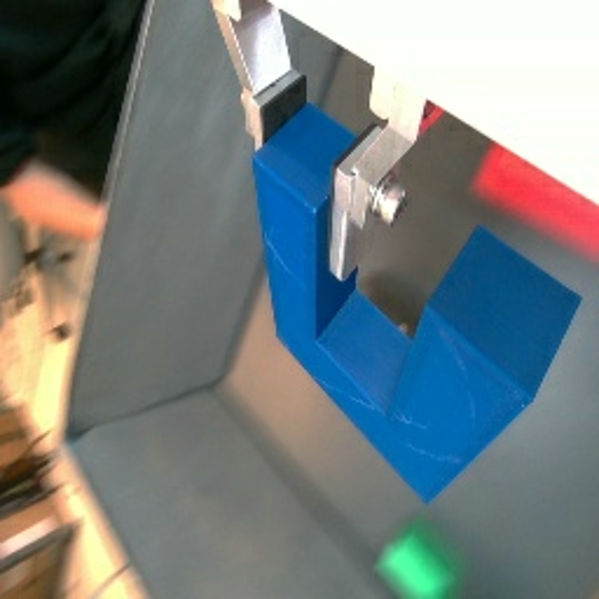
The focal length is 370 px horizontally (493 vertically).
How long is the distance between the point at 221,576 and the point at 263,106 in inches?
17.86

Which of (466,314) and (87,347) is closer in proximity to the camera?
(466,314)

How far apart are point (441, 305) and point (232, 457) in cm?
46.3

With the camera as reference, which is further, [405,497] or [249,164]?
[249,164]

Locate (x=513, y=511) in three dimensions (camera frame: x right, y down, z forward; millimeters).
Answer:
(224, 162, 367)

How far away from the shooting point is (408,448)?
15.8 cm

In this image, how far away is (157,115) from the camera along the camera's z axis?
0.443 m

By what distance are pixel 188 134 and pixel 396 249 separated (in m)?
0.276

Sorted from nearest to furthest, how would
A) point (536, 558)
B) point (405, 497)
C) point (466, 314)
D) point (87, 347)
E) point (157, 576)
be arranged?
1. point (466, 314)
2. point (536, 558)
3. point (405, 497)
4. point (157, 576)
5. point (87, 347)

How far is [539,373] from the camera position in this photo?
94 mm

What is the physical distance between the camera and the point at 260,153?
0.132 meters

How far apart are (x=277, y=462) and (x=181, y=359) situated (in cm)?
18.0

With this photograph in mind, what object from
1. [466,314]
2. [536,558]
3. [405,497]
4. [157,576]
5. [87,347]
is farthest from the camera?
[87,347]

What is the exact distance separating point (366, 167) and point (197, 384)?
1.621 feet

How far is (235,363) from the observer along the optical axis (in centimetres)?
55.0

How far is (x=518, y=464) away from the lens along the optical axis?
0.364 m

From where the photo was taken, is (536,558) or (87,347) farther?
(87,347)

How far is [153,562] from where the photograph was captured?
18.16 inches

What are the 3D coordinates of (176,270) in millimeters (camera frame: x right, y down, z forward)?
(-160, -30, 501)

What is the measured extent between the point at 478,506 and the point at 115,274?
0.488 meters

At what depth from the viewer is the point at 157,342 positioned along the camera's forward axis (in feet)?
1.731

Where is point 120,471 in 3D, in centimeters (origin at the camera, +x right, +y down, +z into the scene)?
(-24.6, 18.5, 51.8)

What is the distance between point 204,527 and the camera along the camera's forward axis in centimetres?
47.7
